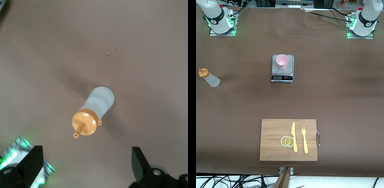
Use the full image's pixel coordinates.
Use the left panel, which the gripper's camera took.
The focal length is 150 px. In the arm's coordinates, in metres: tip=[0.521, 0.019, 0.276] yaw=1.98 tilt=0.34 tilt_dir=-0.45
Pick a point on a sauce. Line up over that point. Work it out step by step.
Sauce: at (93, 111)
Going straight down, the gripper lands at: (119, 84)
Error right in the image ≈ -0.030 m
Error up in the image ≈ -0.013 m
Image right, in the arm's axes = (cos(yaw), sin(yaw)) = (cos(1.98), sin(1.98)) = (-0.398, 0.917)
Image up, in the arm's axes = (-sin(yaw), cos(yaw)) = (-0.917, -0.398)
Move = error right × image right + error up × image up = -0.030 × (-0.398, 0.917) + (-0.013) × (-0.917, -0.398) = (0.024, -0.022) m
New position = tip + move = (0.521, 0.019) + (0.024, -0.022) = (0.545, -0.003) m
Length of the move = √(0.024² + (-0.022)²) = 0.033 m
Lined up already (within 0.02 m)? 0.033 ≥ 0.02, so no
